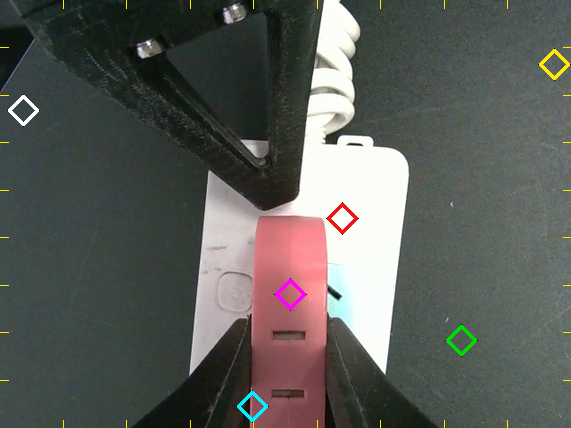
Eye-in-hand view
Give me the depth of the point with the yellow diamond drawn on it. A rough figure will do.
~134 mm

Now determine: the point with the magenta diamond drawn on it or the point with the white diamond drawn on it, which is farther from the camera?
The point with the white diamond drawn on it

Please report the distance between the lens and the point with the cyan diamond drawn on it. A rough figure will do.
~76 mm

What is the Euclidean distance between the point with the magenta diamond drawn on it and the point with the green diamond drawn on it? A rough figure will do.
~103 mm

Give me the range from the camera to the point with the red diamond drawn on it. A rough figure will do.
~128 mm

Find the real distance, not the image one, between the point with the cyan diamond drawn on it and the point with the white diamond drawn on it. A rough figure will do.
~237 mm

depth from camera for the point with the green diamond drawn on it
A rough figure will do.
~141 mm

